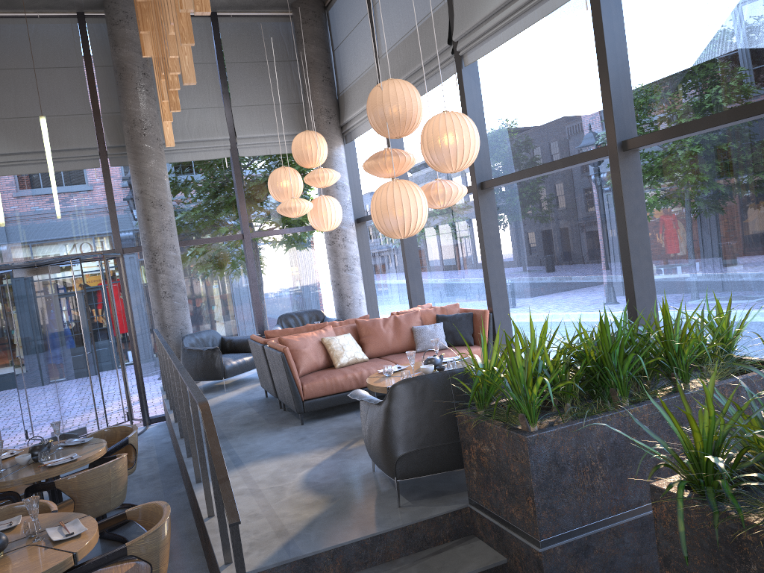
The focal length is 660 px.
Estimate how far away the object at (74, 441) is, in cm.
569.9
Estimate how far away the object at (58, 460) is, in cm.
510.2
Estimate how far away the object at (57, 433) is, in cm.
557.2
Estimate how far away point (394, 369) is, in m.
5.808
